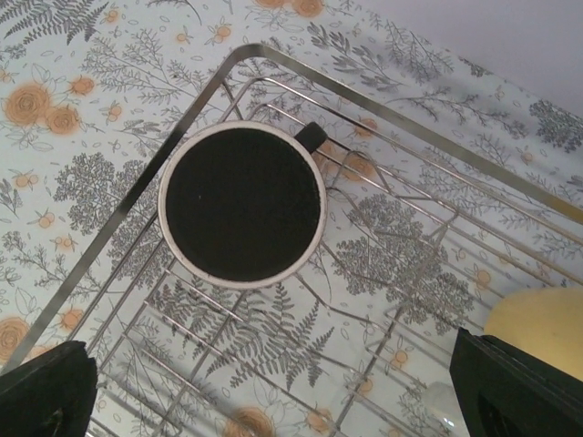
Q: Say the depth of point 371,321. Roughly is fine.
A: approximately 32 centimeters
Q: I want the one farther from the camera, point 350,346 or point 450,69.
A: point 450,69
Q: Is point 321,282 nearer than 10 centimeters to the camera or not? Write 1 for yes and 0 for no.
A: 0
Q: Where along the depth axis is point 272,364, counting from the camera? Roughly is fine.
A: approximately 32 centimeters
